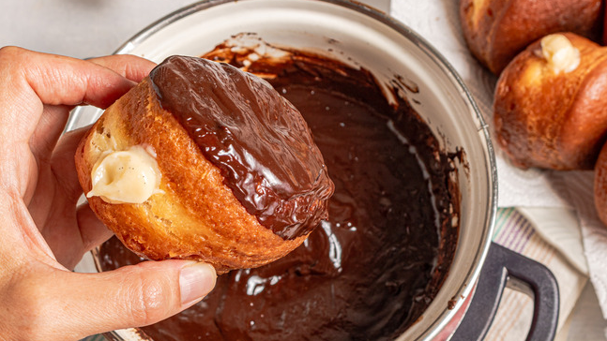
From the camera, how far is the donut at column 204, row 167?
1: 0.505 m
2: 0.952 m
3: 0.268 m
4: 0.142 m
3
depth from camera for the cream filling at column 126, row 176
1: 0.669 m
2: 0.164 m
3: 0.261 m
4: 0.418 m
3
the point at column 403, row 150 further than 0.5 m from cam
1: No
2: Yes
1
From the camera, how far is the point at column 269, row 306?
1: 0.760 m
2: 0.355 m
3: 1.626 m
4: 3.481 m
2
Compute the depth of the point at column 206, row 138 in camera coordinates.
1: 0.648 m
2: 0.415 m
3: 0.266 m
3
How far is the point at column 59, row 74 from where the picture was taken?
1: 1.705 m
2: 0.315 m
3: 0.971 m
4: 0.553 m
2
